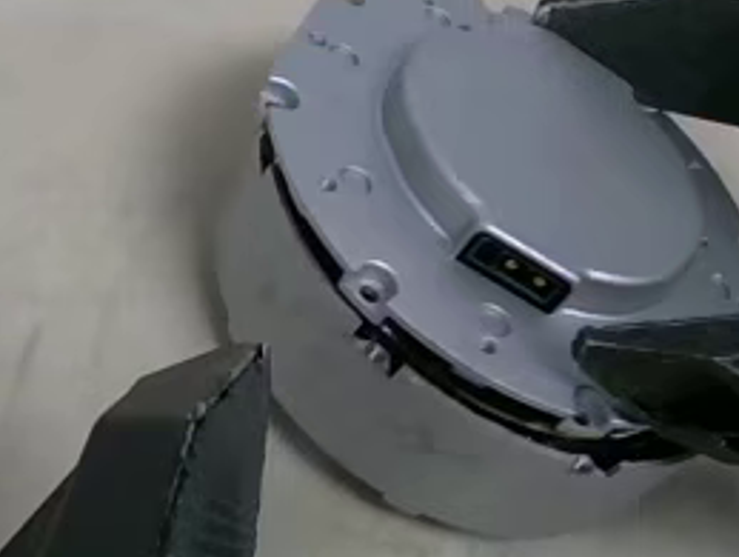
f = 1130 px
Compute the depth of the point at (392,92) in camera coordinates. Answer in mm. 162 millimeters
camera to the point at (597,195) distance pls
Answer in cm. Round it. 17 centimeters
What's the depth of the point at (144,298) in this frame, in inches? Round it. 7 inches
